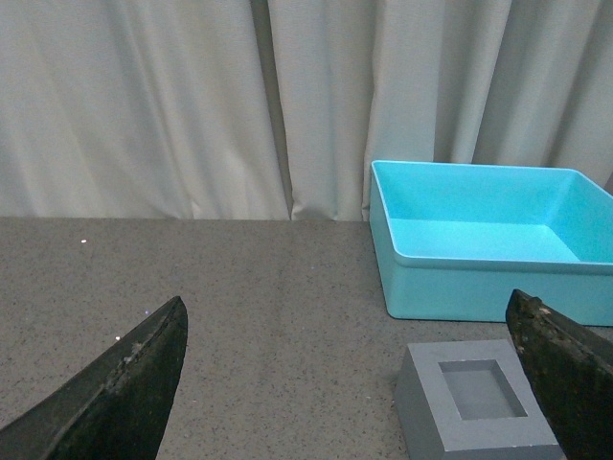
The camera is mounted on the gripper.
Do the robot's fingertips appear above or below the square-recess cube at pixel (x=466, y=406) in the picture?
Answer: above
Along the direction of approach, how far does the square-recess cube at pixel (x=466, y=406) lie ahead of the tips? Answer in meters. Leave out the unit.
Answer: 0.107
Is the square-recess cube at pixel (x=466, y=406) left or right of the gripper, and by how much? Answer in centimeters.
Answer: 11.4 to the right
